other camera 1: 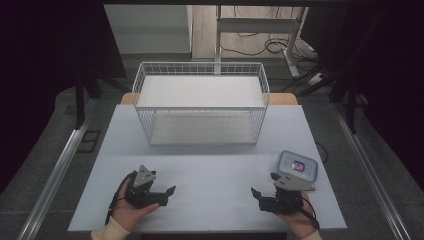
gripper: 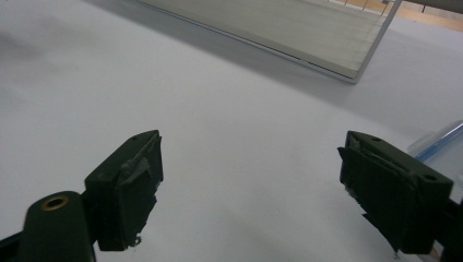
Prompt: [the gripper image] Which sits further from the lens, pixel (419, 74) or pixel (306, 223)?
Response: Looks like pixel (419, 74).

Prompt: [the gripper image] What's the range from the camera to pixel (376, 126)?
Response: The depth is 21.3 centimeters.

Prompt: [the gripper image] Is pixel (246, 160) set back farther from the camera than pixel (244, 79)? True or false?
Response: False

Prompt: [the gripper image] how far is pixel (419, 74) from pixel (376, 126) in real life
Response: Best guess: 11.4 centimeters.

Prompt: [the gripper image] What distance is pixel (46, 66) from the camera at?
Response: It's roughly 25.8 centimeters from the lens.

